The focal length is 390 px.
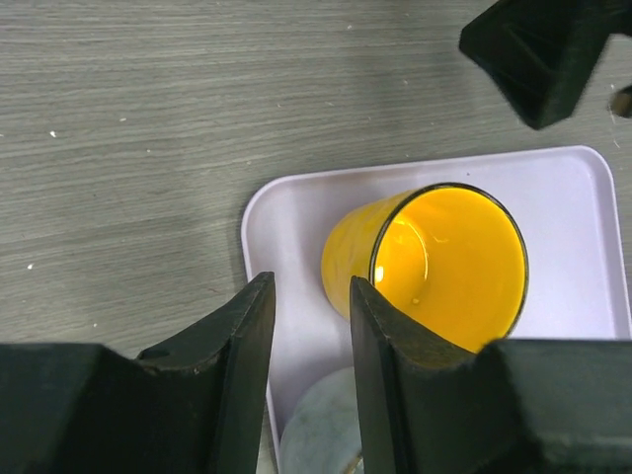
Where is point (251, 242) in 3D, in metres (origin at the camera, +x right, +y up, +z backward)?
(-0.040, -0.002, -0.238)

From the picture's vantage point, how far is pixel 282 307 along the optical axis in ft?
0.80

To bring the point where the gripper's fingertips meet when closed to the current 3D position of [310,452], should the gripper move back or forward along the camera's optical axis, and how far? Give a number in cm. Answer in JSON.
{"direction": "forward", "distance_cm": 3.3}

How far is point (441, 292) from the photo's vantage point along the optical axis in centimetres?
24.8

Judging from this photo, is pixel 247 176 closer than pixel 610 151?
Yes

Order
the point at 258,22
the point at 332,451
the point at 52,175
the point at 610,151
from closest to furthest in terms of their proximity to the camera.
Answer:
the point at 332,451 < the point at 52,175 < the point at 258,22 < the point at 610,151

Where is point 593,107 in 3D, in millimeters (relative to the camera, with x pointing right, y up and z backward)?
(240, 114, -331)

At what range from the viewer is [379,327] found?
0.300 feet

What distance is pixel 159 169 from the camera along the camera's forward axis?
0.23 m

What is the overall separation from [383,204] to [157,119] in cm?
14.1

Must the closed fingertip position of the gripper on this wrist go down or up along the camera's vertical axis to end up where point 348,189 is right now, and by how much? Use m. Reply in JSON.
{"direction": "up", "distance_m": 0.050}

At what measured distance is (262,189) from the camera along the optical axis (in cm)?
22.9

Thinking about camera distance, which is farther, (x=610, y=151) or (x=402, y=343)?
(x=610, y=151)

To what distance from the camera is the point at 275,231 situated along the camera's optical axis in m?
0.24

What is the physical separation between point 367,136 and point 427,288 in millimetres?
111

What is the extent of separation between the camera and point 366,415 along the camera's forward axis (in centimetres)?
10.0

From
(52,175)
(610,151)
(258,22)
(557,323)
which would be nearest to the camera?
(52,175)

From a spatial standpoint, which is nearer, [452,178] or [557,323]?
[452,178]

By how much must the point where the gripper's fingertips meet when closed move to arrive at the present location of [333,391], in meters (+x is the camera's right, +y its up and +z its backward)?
(0.011, -0.065, -0.056)

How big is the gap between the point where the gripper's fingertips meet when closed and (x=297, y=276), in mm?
98

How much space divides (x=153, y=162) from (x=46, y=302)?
95 millimetres

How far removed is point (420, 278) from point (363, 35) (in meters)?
0.17

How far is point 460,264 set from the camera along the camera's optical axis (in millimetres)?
235

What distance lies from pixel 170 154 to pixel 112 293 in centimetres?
8.6

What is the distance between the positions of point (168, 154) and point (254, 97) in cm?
6.4

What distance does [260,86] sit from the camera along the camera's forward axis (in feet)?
0.80

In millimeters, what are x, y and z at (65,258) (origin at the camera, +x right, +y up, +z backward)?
(-137, -11, -210)
